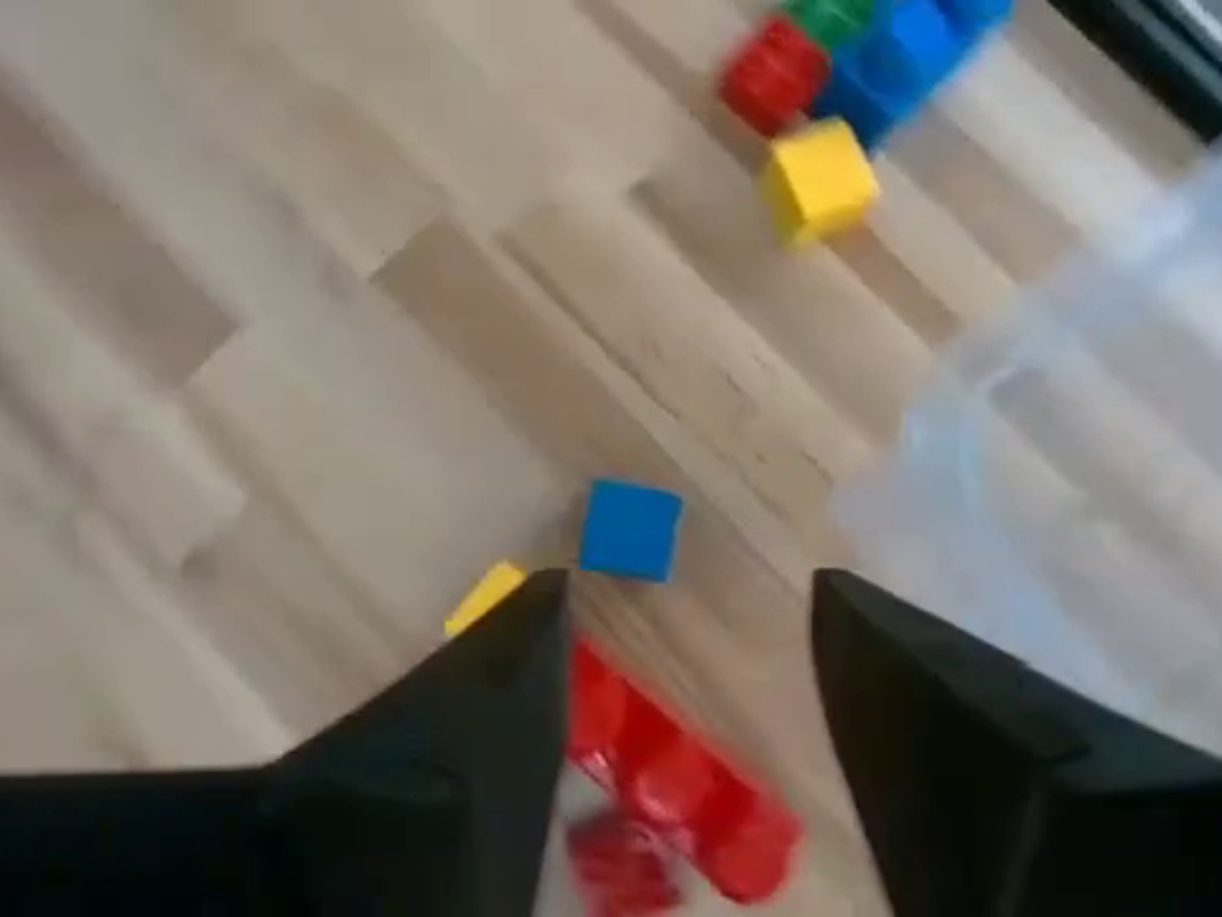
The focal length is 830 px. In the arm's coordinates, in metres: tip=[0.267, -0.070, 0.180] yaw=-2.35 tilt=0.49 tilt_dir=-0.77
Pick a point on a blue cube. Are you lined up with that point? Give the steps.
Blue cube: pixel (635, 513)
Spot straight below the gripper: (657, 582)
Error right in the picture: about -0.008 m
Error up in the picture: about 0.022 m
Picture right, in the arm's axes = (cos(yaw), sin(yaw)) = (cos(-2.35), sin(-2.35)) = (-0.703, -0.711)
Picture up, in the arm's axes = (-sin(yaw), cos(yaw)) = (0.711, -0.703)
Move = error right * picture right + error up * picture up = -0.008 * (-0.703, -0.711) + 0.022 * (0.711, -0.703) = (0.021, -0.010) m
Target = tip + move = (0.267, -0.070) + (0.021, -0.010) = (0.288, -0.080) m
Length of the move = sqrt(0.021^2 + (-0.010)^2) = 0.023 m
Lined up (within 0.02 m)? 0.023 >= 0.02, so no
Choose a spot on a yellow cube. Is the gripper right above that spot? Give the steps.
Yellow cube: pixel (821, 187)
Spot straight below the gripper: (657, 582)
Error right in the picture: about 0.057 m
Error up in the picture: about 0.138 m
Picture right, in the arm's axes = (cos(yaw), sin(yaw)) = (cos(-2.35), sin(-2.35)) = (-0.703, -0.711)
Picture up, in the arm's axes = (-sin(yaw), cos(yaw)) = (0.711, -0.703)
Move = error right * picture right + error up * picture up = 0.057 * (-0.703, -0.711) + 0.138 * (0.711, -0.703) = (0.058, -0.138) m
Target = tip + move = (0.267, -0.070) + (0.058, -0.138) = (0.325, -0.208) m
Length of the move = sqrt(0.058^2 + (-0.138)^2) = 0.150 m
Lined up (within 0.02 m)? 0.150 >= 0.02, so no
